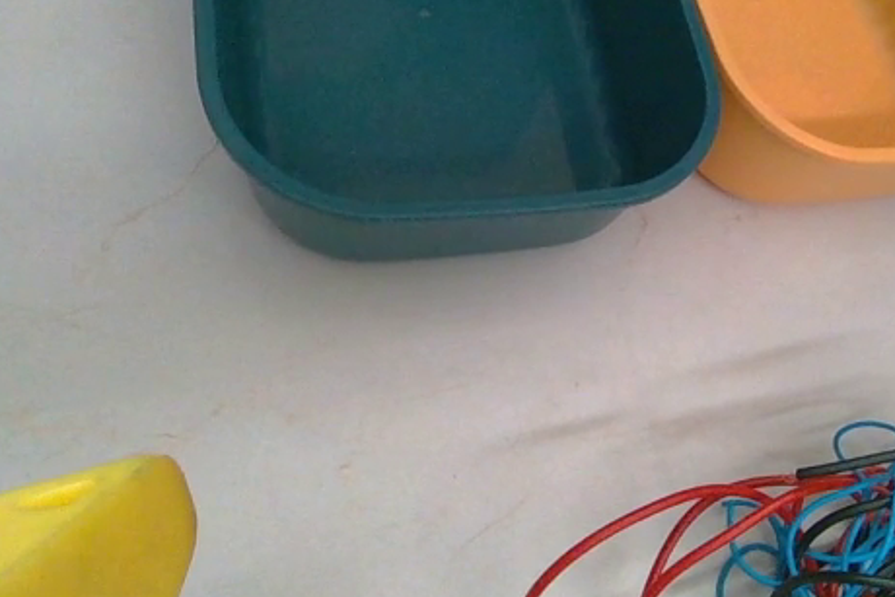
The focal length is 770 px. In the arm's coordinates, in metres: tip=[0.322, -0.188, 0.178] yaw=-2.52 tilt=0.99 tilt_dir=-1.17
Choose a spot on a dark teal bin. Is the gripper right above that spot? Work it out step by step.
Dark teal bin: at (452, 55)
Spot straight below the gripper: (404, 575)
Error right in the image ~ 0.001 m
Error up in the image ~ 0.191 m
Image right, in the arm's axes = (cos(yaw), sin(yaw)) = (cos(-2.52), sin(-2.52)) = (-0.813, -0.582)
Image up, in the arm's axes = (-sin(yaw), cos(yaw)) = (0.582, -0.813)
Move = error right * image right + error up * image up = 0.001 * (-0.813, -0.582) + 0.191 * (0.582, -0.813) = (0.110, -0.156) m
New position = tip + move = (0.322, -0.188) + (0.110, -0.156) = (0.432, -0.344) m
Length of the move = sqrt(0.110**2 + (-0.156)**2) = 0.191 m
Lined up (within 0.02 m)? 0.191 >= 0.02, so no
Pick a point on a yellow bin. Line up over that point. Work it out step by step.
Yellow bin: at (880, 59)
Spot straight below the gripper: (404, 575)
Error right in the image ~ 0.214 m
Error up in the image ~ 0.237 m
Image right, in the arm's axes = (cos(yaw), sin(yaw)) = (cos(-2.52), sin(-2.52)) = (-0.813, -0.582)
Image up, in the arm's axes = (-sin(yaw), cos(yaw)) = (0.582, -0.813)
Move = error right * image right + error up * image up = 0.214 * (-0.813, -0.582) + 0.237 * (0.582, -0.813) = (-0.036, -0.317) m
New position = tip + move = (0.322, -0.188) + (-0.036, -0.317) = (0.286, -0.505) m
Length of the move = sqrt((-0.036)**2 + (-0.317)**2) = 0.319 m
Lined up before the move (within 0.02 m)? 0.319 >= 0.02, so no
